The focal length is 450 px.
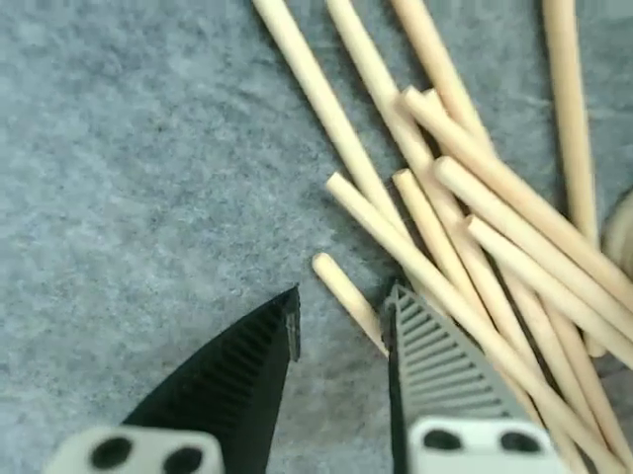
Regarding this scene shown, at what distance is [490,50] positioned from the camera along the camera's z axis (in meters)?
0.100

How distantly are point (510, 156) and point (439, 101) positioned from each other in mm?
26

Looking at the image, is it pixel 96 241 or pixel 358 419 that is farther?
pixel 358 419

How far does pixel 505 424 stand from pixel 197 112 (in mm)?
90

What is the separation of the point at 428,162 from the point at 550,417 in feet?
0.288

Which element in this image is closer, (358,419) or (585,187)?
(585,187)

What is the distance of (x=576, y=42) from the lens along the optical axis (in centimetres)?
9.6

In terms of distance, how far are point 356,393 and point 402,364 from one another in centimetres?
5.0

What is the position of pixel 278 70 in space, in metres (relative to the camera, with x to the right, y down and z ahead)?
(-0.009, -0.037, 0.101)

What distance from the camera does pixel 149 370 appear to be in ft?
0.435

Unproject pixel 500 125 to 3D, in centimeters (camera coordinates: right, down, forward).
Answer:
(4.4, -2.6, 10.6)

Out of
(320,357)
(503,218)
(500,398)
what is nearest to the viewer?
(500,398)

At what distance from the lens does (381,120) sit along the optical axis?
105mm

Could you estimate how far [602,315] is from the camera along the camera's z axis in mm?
116

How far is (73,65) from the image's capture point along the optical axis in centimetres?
10.0

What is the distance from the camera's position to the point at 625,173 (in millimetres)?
112

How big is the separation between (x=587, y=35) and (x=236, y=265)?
0.099 meters

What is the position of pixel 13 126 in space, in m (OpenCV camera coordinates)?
(-0.071, -0.026, 0.104)

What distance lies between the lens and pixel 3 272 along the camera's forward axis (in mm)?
119

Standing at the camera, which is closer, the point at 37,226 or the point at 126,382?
the point at 37,226

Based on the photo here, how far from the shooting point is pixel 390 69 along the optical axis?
0.332ft

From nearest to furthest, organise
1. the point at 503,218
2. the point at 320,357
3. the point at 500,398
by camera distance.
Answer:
the point at 500,398 → the point at 503,218 → the point at 320,357

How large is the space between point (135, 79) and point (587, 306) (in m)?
0.124
